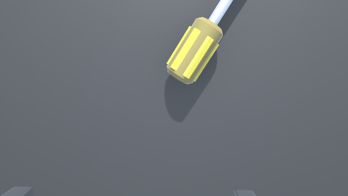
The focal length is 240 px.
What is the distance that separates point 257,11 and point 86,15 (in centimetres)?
13.6

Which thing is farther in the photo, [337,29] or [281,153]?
[281,153]

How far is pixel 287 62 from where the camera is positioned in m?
0.198

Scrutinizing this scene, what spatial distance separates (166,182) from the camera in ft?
0.724

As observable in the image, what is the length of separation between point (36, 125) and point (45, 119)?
10mm

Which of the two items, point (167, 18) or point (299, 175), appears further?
point (299, 175)

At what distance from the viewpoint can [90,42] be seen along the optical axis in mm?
197

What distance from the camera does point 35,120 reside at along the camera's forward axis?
0.211m

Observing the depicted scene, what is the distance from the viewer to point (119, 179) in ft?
0.725

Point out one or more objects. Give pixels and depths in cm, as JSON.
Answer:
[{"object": "screwdriver", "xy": [197, 46], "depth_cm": 17.2}]

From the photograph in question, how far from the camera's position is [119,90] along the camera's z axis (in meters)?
0.205

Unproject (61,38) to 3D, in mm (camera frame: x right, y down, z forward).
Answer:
(-92, -49, 197)

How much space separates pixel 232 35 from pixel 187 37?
0.042 m

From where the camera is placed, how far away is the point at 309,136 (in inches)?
8.27

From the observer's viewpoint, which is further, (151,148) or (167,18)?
(151,148)

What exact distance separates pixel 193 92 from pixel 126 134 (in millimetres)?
69

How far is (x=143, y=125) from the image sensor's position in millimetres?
210

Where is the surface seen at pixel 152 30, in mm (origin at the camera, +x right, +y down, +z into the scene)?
(-18, -55, 194)
